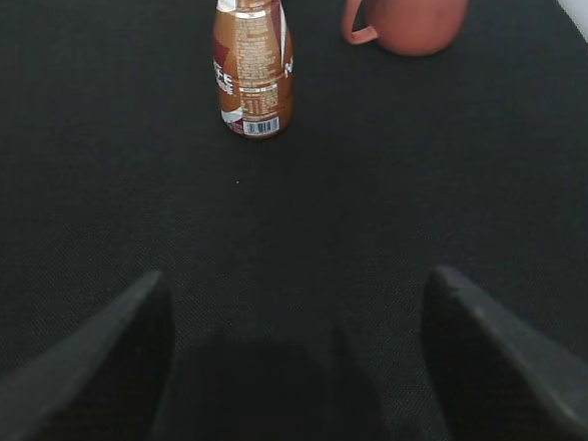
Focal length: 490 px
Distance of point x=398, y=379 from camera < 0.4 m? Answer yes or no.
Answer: Yes.
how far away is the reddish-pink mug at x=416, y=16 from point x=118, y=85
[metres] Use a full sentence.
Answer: A straight line from point x=118, y=85 to the reddish-pink mug at x=416, y=16 would be 0.247 m long.
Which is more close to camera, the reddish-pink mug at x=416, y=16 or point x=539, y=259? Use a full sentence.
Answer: Comparing how far the reddish-pink mug at x=416, y=16 and point x=539, y=259 are from the camera, the nearer is point x=539, y=259.
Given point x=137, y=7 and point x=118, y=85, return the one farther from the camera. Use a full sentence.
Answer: Of point x=137, y=7 and point x=118, y=85, the more remote from the camera is point x=137, y=7.
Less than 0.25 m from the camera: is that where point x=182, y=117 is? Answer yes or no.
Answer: No.
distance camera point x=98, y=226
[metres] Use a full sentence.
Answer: Along the camera's viewing axis, point x=98, y=226 is 0.326 m out.
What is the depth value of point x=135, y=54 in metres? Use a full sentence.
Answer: From the lens, point x=135, y=54 is about 0.424 m away.
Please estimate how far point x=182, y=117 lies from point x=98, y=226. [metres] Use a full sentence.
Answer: The distance from point x=182, y=117 to point x=98, y=226 is 0.107 m.
